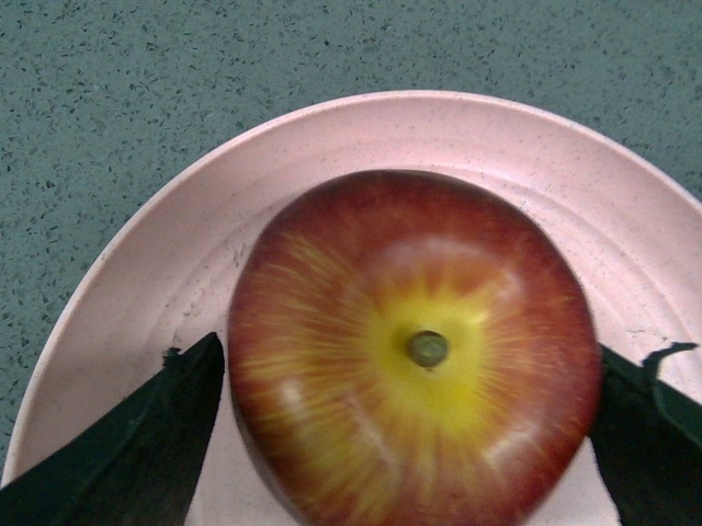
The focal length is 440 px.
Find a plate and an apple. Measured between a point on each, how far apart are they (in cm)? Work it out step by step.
Plate: pixel (439, 132), depth ≈ 14.1 cm
Apple: pixel (417, 351), depth ≈ 6.9 cm
Gap in the image plane ≈ 6.0 cm
Depth gap = 14.1 − 6.9 = 7.2 cm
Total distance = √(gap in the image plane² + depth gap²) = √(6.0² + 7.2²) = 9.4 cm
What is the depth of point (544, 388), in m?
0.071
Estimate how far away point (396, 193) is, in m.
0.076
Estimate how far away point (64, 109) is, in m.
0.158
